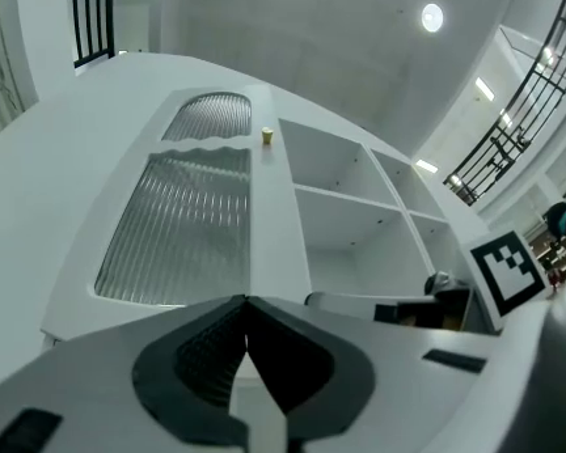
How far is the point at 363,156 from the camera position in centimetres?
69.9

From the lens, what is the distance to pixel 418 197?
775 mm

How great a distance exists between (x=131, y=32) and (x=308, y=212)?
4490mm

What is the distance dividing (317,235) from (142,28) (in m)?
4.408

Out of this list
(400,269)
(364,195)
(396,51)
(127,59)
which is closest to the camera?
(400,269)

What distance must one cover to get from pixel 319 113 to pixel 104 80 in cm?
182.2

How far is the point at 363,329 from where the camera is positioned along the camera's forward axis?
83 mm

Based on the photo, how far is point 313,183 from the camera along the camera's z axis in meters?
0.852

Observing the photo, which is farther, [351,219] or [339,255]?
[339,255]

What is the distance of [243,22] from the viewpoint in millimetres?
2358

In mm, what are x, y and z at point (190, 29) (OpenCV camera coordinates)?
(-1538, -3571, 2253)

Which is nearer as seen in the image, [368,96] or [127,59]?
[127,59]

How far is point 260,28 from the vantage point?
2.487 meters

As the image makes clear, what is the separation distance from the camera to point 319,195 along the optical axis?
443mm

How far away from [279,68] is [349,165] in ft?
12.236

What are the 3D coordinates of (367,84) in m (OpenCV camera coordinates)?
(1.856, -2.803, 3.369)

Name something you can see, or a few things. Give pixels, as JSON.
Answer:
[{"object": "glass panel", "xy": [178, 227]}]

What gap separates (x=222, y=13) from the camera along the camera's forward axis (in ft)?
7.039
